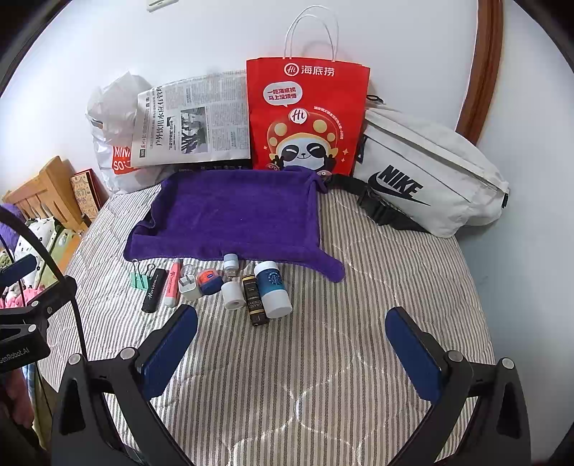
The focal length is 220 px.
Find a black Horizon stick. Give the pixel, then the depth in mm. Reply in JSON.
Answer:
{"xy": [155, 290], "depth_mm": 300}

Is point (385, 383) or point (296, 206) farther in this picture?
point (296, 206)

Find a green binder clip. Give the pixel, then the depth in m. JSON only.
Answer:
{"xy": [139, 280], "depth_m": 0.307}

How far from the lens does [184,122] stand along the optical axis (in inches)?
15.29

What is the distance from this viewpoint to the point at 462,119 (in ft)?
1.310

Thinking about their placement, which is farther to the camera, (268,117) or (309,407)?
(268,117)

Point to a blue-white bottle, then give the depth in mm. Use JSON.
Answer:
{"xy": [273, 289], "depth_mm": 284}

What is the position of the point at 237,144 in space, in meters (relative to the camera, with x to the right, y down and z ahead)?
(-0.113, -0.209, 0.426)

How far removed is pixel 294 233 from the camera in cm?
38.5

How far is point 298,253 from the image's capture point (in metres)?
0.325

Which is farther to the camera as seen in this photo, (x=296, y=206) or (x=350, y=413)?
(x=296, y=206)

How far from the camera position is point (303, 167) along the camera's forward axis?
447mm

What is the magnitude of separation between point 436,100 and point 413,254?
0.418 m

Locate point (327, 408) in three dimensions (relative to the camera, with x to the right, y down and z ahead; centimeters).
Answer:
(4.4, 20.1, 21.2)

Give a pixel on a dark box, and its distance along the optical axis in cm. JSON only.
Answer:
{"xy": [255, 299], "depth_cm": 30.0}

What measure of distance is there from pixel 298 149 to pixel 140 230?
357mm

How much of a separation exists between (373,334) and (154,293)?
337 millimetres

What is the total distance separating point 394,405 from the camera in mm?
206

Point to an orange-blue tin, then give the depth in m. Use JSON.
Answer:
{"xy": [209, 280], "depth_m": 0.303}

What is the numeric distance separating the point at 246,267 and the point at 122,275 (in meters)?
0.246

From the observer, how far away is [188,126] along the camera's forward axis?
395 millimetres

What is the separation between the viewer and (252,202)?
1.430 ft

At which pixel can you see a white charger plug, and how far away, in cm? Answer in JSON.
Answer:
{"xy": [189, 286], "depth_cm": 28.9}
